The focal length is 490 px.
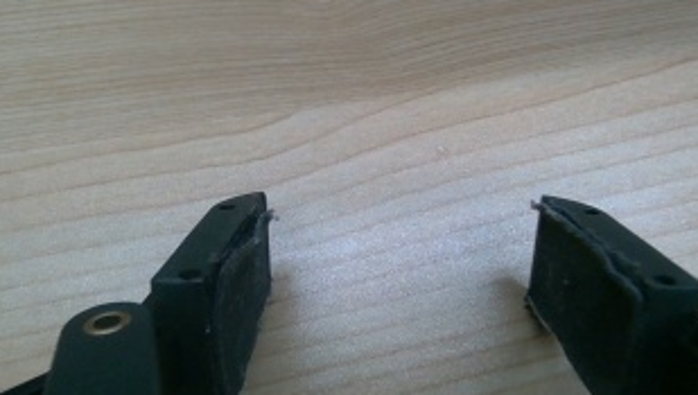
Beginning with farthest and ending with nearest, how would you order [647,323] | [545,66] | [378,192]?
[545,66] > [378,192] > [647,323]

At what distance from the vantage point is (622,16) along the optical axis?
0.504ft

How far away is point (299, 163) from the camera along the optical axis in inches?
4.98

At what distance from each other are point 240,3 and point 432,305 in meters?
0.114

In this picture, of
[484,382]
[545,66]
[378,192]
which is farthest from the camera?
[545,66]

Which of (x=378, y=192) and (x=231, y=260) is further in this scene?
(x=378, y=192)

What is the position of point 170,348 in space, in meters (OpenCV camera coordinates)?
(-0.025, 0.021, 0.068)

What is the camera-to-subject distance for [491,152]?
12.7 cm

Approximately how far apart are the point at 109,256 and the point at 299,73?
0.231 ft

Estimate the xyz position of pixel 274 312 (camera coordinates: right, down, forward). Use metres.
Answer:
(-0.016, 0.025, 0.106)

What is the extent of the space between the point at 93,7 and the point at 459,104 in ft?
0.393

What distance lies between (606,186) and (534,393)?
0.056m

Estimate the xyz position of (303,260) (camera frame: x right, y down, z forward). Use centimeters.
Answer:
(-1.0, 1.5, 11.3)

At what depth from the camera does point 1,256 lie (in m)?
0.114

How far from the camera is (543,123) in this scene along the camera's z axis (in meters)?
0.132

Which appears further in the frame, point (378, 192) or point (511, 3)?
point (511, 3)

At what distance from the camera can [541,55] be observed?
0.145m

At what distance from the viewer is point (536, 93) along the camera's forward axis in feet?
0.452

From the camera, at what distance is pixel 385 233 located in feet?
0.380

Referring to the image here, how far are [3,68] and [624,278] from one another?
167 mm

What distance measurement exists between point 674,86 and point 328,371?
0.124m

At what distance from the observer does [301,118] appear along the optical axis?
0.134 meters

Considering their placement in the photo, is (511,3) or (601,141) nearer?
(601,141)
